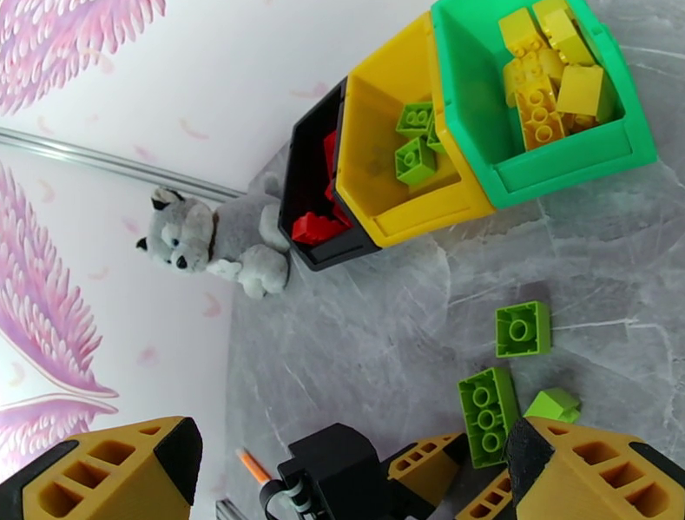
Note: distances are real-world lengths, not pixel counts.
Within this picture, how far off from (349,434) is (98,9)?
0.61m

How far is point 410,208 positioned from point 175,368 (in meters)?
0.66

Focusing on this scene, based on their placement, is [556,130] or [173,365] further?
[173,365]

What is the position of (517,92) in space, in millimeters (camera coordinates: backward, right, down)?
(-230, 131, -126)

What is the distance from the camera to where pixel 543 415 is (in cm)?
16.4

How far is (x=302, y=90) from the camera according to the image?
55.2 cm

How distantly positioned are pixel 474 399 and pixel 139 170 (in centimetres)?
81.4

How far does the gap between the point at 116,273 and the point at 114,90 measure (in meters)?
0.39

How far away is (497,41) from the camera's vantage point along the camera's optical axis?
260 mm

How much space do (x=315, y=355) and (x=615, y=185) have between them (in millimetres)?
363

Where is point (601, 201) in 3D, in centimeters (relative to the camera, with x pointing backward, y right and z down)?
(-18.7, 16.5, -3.7)

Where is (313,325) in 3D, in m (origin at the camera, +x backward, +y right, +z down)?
(-0.449, -0.035, 0.080)

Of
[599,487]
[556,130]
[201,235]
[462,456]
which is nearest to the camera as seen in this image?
[599,487]

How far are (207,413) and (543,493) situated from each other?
0.79 meters

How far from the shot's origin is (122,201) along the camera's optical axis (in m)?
0.72

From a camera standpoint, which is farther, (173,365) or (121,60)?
(173,365)

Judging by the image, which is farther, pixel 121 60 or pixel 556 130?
pixel 121 60

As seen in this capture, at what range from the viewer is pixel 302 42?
1.489 feet

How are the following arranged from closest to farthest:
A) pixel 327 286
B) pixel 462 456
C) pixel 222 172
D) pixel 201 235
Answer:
pixel 462 456 < pixel 327 286 < pixel 201 235 < pixel 222 172

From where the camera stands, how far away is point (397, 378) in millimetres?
310

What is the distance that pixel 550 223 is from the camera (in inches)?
8.61

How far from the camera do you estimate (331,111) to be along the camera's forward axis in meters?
0.40

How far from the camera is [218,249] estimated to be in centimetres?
49.5
